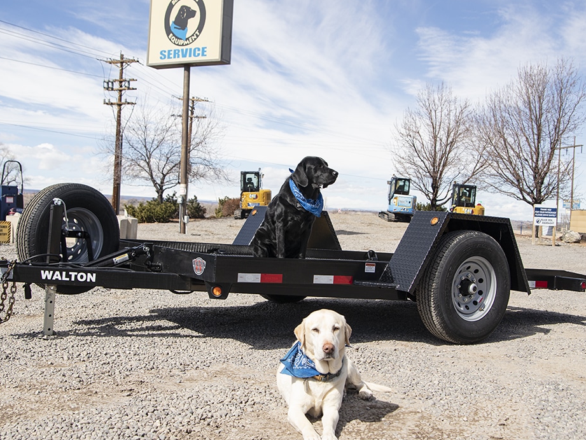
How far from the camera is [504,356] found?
476cm

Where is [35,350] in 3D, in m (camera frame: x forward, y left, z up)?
(4.31, 1.96, -0.99)

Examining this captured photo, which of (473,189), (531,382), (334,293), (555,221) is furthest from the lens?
(473,189)

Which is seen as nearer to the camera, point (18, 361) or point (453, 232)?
point (18, 361)

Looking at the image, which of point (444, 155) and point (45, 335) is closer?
point (45, 335)

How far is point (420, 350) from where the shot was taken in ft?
15.9

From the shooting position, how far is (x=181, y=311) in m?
6.30

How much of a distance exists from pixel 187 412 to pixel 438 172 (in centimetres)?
3754

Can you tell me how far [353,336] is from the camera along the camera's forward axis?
5246mm

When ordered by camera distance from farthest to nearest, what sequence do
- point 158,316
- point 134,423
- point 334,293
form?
point 158,316 > point 334,293 > point 134,423

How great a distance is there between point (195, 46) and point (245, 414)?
65.3 ft

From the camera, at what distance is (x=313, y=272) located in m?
4.69

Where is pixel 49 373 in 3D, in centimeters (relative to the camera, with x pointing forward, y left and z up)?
(375, 162, -102)

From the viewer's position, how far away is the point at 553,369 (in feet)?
14.4

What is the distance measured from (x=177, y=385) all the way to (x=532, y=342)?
10.9ft

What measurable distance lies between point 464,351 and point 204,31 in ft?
61.5

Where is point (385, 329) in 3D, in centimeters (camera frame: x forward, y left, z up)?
(566, -90, -107)

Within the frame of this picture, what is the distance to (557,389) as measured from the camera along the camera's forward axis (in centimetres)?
386

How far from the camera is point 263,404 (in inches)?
132

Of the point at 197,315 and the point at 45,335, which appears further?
the point at 197,315

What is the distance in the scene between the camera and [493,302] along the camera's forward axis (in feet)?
17.4

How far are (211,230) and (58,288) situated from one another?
2054 cm

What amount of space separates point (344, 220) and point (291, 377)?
33774 millimetres
